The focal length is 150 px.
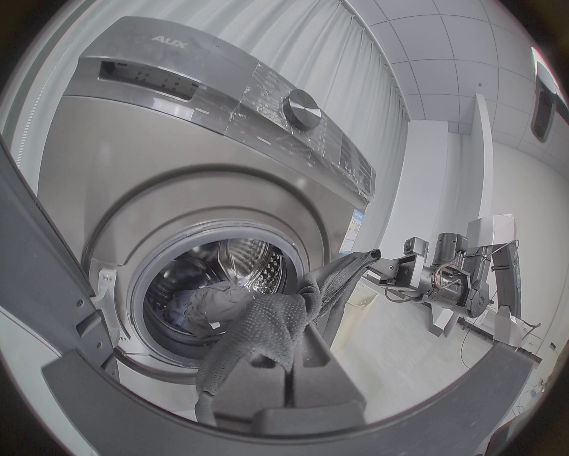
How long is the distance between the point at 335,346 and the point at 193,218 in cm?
92.0

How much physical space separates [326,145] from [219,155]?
16.5 cm

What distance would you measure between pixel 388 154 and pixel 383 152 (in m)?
0.149

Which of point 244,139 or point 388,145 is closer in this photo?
point 244,139

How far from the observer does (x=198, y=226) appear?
0.168 m

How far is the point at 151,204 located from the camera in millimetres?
132

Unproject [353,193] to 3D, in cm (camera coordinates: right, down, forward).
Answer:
(15.2, -7.4, 31.4)

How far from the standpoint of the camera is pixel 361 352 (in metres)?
0.707

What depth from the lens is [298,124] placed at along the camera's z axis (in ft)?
0.571

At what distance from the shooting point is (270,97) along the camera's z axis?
5.99 inches

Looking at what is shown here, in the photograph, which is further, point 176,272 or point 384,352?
point 384,352

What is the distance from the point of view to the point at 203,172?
15.4 centimetres

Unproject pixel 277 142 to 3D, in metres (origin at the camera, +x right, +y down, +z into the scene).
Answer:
(-0.009, -0.108, 0.181)

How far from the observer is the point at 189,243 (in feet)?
0.532

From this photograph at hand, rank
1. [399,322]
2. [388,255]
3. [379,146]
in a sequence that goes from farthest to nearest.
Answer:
[388,255], [379,146], [399,322]

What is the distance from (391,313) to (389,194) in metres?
1.524

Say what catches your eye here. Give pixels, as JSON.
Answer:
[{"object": "garment", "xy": [266, 327]}]

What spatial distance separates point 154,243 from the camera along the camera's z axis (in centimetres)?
14.3
